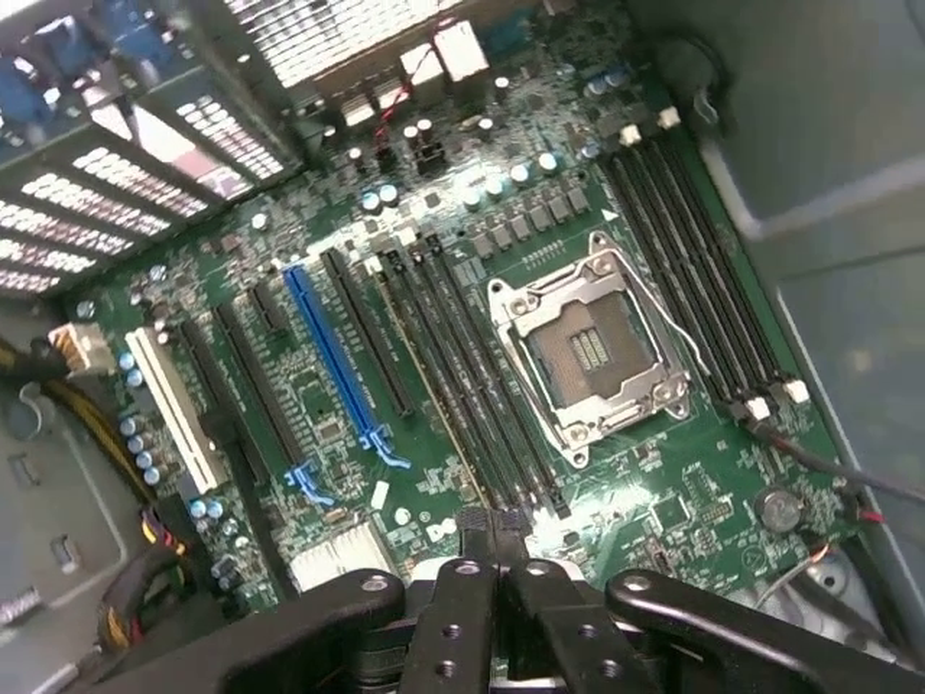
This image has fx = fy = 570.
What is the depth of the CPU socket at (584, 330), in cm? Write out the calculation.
True size ≈ 8.4 cm
Edges: (557, 271), (629, 424)
Apparent size = √((629 − 557)² + (424 − 271)²) = 169 px
Distance from the camera = focal length × true size ÷ apparent size = 570 × 8.4 ÷ 169 = 28.3 cm
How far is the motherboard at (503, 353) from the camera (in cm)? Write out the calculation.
True size ≈ 31.2 cm
Edges: (182, 496), (741, 248)
Apparent size = √((741 − 182)² + (496 − 248)²) = 612 px
Distance from the camera = focal length × true size ÷ apparent size = 570 × 31.2 ÷ 612 = 29.1 cm
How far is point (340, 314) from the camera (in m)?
0.29
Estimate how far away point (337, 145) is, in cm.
28.7
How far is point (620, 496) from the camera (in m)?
0.29
